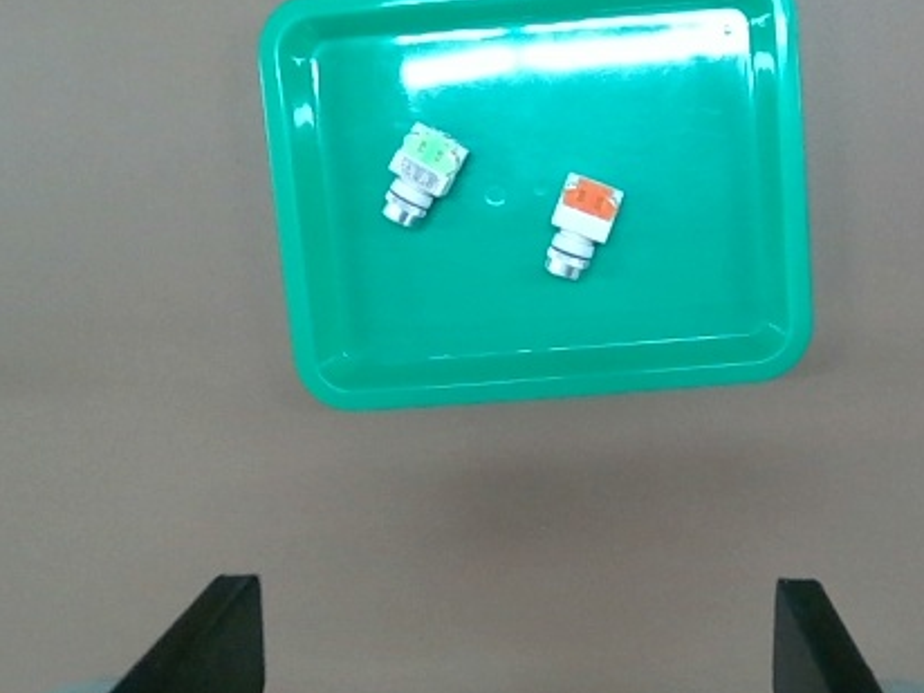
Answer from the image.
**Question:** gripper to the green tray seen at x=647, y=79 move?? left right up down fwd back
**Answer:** 5.5 cm right, 15.0 cm up, 41.4 cm forward

